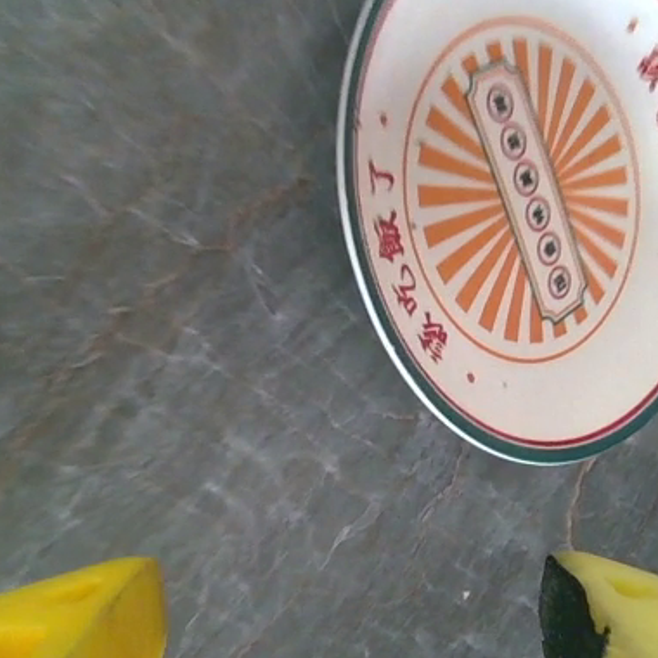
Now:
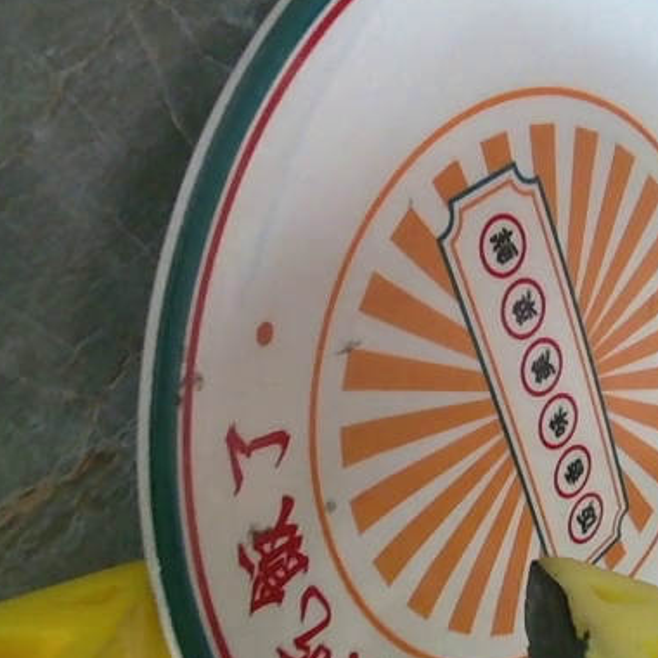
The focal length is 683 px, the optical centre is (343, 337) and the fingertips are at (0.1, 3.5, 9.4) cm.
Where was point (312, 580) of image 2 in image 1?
[405, 260]
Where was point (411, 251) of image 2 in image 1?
[450, 98]
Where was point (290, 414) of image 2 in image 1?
[394, 167]
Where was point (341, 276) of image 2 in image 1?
[417, 102]
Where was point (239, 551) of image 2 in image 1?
[374, 223]
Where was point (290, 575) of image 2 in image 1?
[395, 251]
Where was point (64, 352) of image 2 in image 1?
[289, 125]
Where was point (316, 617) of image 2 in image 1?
[408, 281]
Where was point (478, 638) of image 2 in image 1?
[496, 336]
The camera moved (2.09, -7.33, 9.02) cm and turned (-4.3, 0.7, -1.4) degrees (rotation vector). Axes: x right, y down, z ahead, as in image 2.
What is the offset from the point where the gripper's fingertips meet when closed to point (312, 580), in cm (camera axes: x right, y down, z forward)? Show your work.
In image 1: (405, 260)
Lens distortion: small
With the camera's turn undone = (405, 260) rotated by (4.3, -0.7, 1.4) degrees = (400, 209)
Shift in y = 209 - 580 = -371 px
Pixels from centre = 209 - 337 = -128 px
Depth = (focal length · move down - pixels from centre · move ahead) / shift = (683 · (-7.33) - (-128) · 9.02) / (-371) = (-5006.39 - (-1154.56)) / (-371) = -3851.83 / (-371) = 10.4 cm
Right of the camera = (x - centre x) · depth / focal length = (312 - 343) · 10.4 / 683 = -0.5 cm
Down from the camera = (y - centre y) · depth / focal length = (580 - 337) · 10.4 / 683 = 3.7 cm
From the fingertips = (right, down, depth) - fingertips = (-0.5, 3.7, 10.4) - (0.1, 3.5, 9.4) = (-0.6, 0.2, 1.0) cm
Between the fingers? maybe
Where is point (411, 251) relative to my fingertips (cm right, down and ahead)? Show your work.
In image 1: (450, 98)
Lens distortion: small
With the camera's turn undone = (450, 98) rotated by (4.3, -0.7, 1.4) degrees = (451, 42)
Shift in y = 42 - 251 = -209 px
Pixels from centre = 42 - 337 = -295 px
Depth = (focal length · move down - pixels from centre · move ahead) / shift = (683 · (-7.33) - (-295) · 9.02) / (-209) = (-5006.39 - (-2660.9)) / (-209) = -2345.49 / (-209) = 11.2 cm
Right of the camera = (x - centre x) · depth / focal length = (411 - 343) · 11.2 / 683 = 1.1 cm
Down from the camera = (y - centre y) · depth / focal length = (251 - 337) · 11.2 / 683 = -1.4 cm
From the fingertips = (right, down, depth) - fingertips = (1.1, -1.4, 11.2) - (0.1, 3.5, 9.4) = (1.0, -4.9, 1.8) cm
Between the fingers? no
